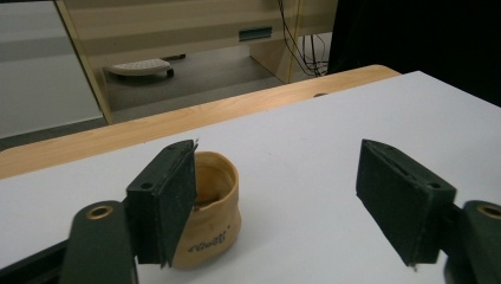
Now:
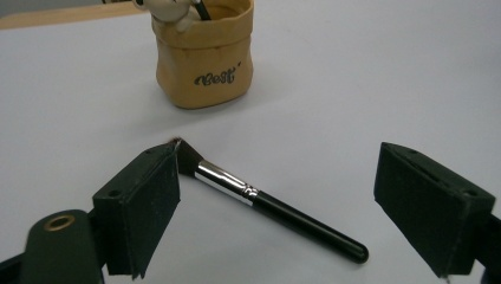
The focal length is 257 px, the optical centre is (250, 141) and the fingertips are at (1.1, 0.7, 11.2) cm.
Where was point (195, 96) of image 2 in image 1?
[189, 260]
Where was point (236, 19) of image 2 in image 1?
[224, 200]
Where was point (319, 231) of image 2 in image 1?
out of view
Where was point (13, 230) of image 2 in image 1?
out of view
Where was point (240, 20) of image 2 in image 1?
[227, 200]
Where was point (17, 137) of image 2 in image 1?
out of view
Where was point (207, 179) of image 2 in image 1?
out of view
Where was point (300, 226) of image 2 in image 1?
out of view
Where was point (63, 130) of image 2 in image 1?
out of view
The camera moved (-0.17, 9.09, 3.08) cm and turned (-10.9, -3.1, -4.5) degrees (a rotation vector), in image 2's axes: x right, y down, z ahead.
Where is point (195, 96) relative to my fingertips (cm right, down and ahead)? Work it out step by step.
In image 1: (189, 260)
Lens distortion: small
With the camera's turn undone = (189, 260) rotated by (10.9, 3.1, 4.5) degrees = (200, 200)
Disparity in y = 200 − 96 = 104 px
Pixels from centre = 200 − 141 = 59 px
Depth = (focal length × move down − pixels from centre × move ahead) ÷ disparity = (257 × 9.09 − 59 × 3.08) ÷ 104 = (2336.13 − 181.72) ÷ 104 = 2154.41 ÷ 104 = 20.7 cm
Right of the camera = (x − centre x) × depth ÷ focal length = (195 − 250) × 20.7 ÷ 257 = -4.4 cm
Down from the camera = (y − centre y) × depth ÷ focal length = (96 − 141) × 20.7 ÷ 257 = -3.6 cm
Offset = (right, down, depth) − fingertips = (-4.4, -3.6, 20.7) − (1.1, 0.7, 11.2) = (-5.5, -4.3, 9.5) cm
Would closing now pinch that exact spot? no
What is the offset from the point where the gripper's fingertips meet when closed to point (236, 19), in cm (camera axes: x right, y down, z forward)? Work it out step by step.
In image 1: (224, 200)
Lens distortion: small
With the camera's turn undone = (224, 200) rotated by (10.9, 3.1, 4.5) degrees = (236, 148)
Disparity in y = 148 − 19 = 129 px
Pixels from centre = 148 − 141 = 7 px
Depth = (focal length × move down − pixels from centre × move ahead) ÷ disparity = (257 × 9.09 − 7 × 3.08) ÷ 129 = (2336.13 − 21.56) ÷ 129 = 2314.57 ÷ 129 = 17.9 cm
Right of the camera = (x − centre x) × depth ÷ focal length = (236 − 250) × 17.9 ÷ 257 = -1.0 cm
Down from the camera = (y − centre y) × depth ÷ focal length = (19 − 141) × 17.9 ÷ 257 = -8.5 cm
Offset = (right, down, depth) − fingertips = (-1.0, -8.5, 17.9) − (1.1, 0.7, 11.2) = (-2.1, -9.2, 6.7) cm
Would closing now pinch that exact spot? no
